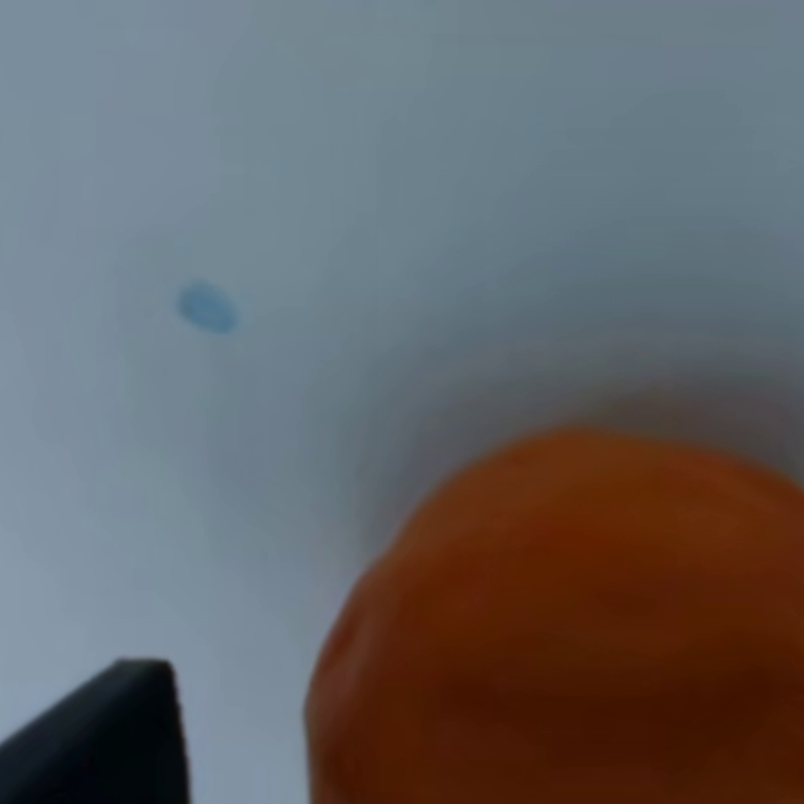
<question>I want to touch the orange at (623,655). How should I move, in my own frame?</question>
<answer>right: 0.3 centimetres, then up: 1.0 centimetres, then back: 0.5 centimetres</answer>
